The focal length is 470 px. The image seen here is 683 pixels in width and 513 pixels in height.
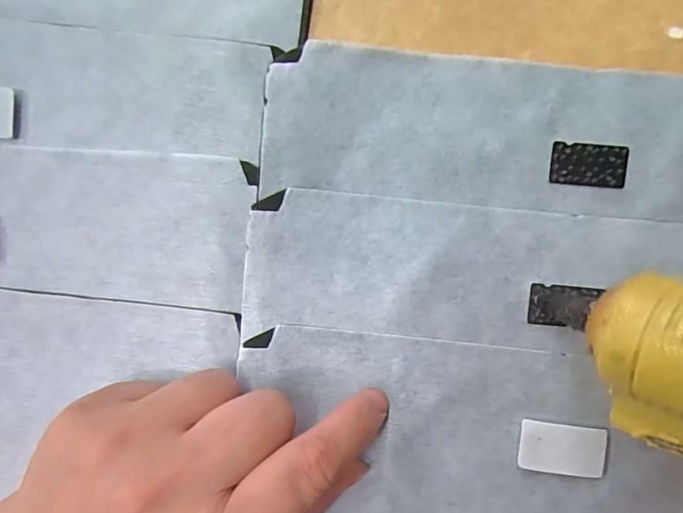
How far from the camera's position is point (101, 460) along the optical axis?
0.441 ft

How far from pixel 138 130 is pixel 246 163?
0.143 feet

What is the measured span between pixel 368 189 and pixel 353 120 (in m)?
0.03

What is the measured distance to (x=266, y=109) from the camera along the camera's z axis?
0.604 ft

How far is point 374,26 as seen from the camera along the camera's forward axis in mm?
193

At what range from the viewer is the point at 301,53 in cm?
18.6

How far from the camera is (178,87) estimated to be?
18.7 cm

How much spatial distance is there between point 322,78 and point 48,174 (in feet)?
0.37

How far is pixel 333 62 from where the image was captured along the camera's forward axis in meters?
0.19

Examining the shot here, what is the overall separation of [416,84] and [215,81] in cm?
7.8

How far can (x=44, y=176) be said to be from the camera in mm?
184

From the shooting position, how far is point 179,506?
12.8 centimetres

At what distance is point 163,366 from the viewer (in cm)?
18.5

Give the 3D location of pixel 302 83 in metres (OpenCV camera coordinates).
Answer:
(-0.015, -0.065, 0.185)

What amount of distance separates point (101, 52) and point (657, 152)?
8.62 inches

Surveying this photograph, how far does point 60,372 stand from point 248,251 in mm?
90

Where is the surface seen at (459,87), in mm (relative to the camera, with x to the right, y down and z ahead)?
(46, -65, 192)

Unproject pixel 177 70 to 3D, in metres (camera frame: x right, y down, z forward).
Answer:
(-0.063, -0.071, 0.187)
